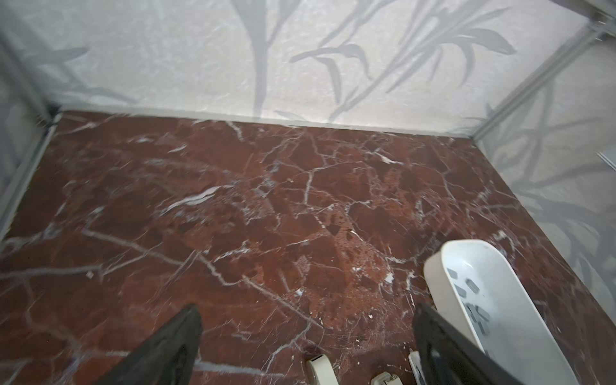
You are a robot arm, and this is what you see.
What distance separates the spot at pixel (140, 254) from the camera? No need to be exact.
308mm.
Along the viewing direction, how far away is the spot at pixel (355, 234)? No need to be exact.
426mm.
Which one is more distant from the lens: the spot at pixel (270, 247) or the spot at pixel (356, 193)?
The spot at pixel (356, 193).
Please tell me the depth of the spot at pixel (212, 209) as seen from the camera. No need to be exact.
372mm.
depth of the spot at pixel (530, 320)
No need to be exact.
375mm.
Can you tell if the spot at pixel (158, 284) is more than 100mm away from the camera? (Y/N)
Y.
